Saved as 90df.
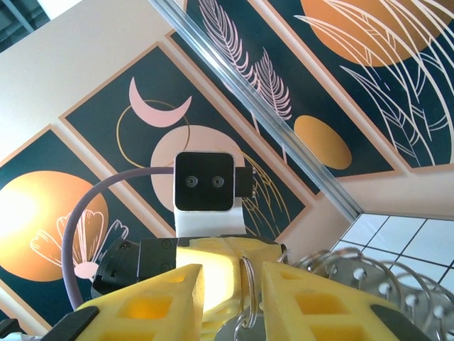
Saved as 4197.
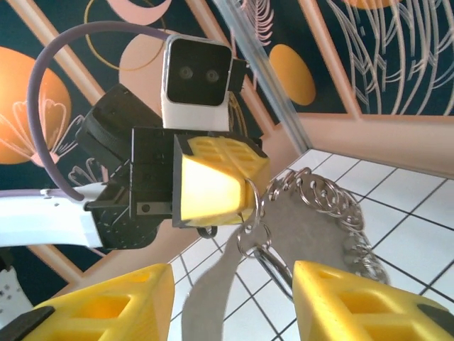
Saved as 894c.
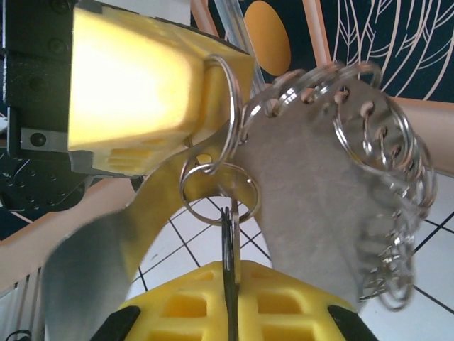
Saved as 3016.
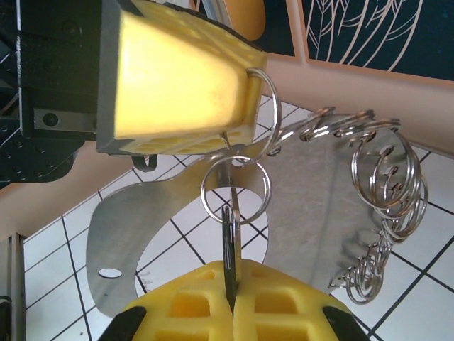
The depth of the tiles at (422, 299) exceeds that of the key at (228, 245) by 9.7 inches.
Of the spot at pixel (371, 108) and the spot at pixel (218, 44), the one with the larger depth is the spot at pixel (371, 108).
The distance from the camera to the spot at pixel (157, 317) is 2.4 inches.
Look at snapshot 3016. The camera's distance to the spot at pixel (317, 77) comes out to 24.0 inches.
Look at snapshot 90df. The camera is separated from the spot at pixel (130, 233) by 27.7 inches.
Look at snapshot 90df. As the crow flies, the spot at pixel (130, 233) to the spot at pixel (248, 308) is 25.9 inches.
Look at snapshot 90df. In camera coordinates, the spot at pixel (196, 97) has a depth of 30.2 inches.
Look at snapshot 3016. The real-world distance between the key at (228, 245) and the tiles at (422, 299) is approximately 14.1 inches.
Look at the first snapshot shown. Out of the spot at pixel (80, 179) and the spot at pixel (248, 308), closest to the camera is the spot at pixel (248, 308).
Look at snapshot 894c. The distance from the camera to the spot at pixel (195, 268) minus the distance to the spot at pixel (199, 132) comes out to 17.2 inches.
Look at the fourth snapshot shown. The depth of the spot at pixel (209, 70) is 2.7 inches.
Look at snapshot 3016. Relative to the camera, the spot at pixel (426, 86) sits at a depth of 17.1 inches.
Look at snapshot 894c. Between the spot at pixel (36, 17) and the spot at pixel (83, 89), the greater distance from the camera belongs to the spot at pixel (36, 17).
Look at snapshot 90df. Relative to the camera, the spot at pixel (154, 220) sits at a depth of 28.3 inches.
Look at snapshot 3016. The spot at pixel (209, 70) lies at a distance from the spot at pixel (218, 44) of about 0.6 inches.
